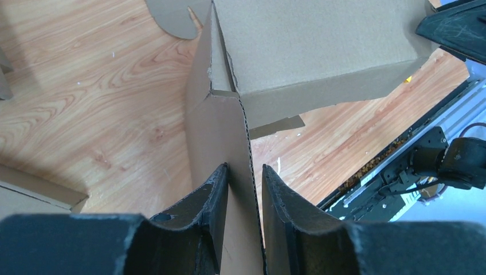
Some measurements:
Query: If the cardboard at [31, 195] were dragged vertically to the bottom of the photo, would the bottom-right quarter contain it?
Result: no
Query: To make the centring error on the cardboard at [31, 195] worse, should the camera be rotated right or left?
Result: right
